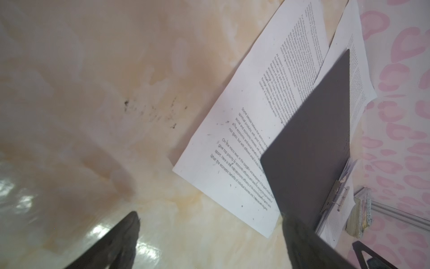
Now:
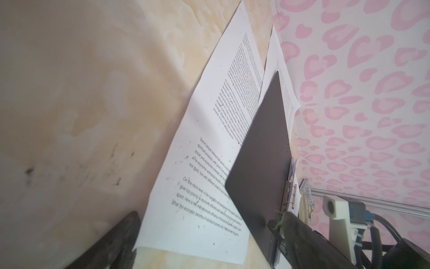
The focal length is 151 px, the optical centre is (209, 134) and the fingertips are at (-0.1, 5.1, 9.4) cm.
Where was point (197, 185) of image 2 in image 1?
[234, 149]
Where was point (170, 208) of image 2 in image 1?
[208, 160]
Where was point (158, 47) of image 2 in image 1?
[214, 19]
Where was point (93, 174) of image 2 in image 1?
[159, 116]
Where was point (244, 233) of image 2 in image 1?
[273, 211]
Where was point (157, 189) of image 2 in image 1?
[198, 140]
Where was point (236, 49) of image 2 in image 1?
[295, 21]
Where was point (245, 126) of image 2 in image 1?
[292, 107]
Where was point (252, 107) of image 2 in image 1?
[305, 87]
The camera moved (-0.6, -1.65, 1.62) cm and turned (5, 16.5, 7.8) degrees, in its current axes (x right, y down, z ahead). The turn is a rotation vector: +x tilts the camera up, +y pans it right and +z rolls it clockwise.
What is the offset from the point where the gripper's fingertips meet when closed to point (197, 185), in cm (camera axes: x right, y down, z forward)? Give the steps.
In image 1: (234, 149)
Lens distortion: small, but non-square pixels can throw off triangulation
Estimated depth ≈ 14.3 cm
Right of the camera ≈ -1.2 cm
Down from the camera ≈ 4.5 cm
From the fingertips = (right, down, depth) - fingertips = (-1.2, 4.5, 14.3) - (-0.1, 5.1, 9.4) = (-1.1, -0.6, 4.9) cm
If I closed now, would that point be between the fingertips? no
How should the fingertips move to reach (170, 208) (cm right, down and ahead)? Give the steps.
In image 1: (208, 160)
Lens distortion: small, but non-square pixels can throw off triangulation
Estimated depth ≈ 11.9 cm
Right of the camera ≈ -3.1 cm
Down from the camera ≈ 5.5 cm
From the fingertips = (right, down, depth) - fingertips = (-3.1, 5.5, 11.9) - (-0.1, 5.1, 9.4) = (-3.0, 0.4, 2.5) cm
If I closed now, would that point be between the fingertips? no
